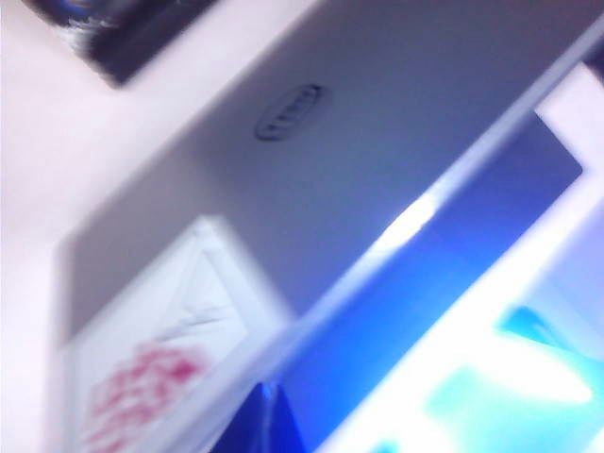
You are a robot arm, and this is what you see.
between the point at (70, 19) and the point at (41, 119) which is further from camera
point at (41, 119)
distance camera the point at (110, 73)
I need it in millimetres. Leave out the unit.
280
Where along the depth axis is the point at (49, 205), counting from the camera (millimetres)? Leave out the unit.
301
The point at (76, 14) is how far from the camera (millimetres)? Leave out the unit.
254
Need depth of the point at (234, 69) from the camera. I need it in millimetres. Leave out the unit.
312
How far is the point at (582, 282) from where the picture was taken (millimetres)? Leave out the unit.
345
